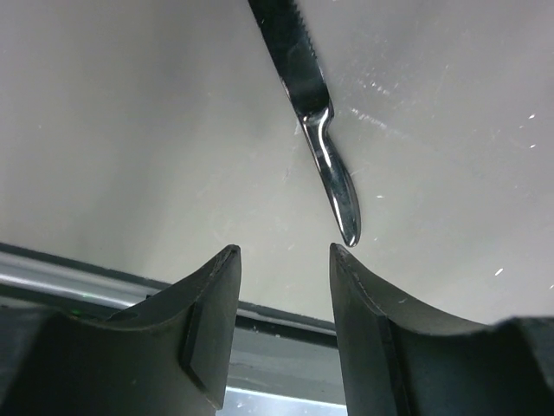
end effector to the dark serrated knife at (280, 21) axial (inches) = 3.1
the dark serrated knife at (280, 21) L-R distance from jaws (inches; positive means right) = -0.1
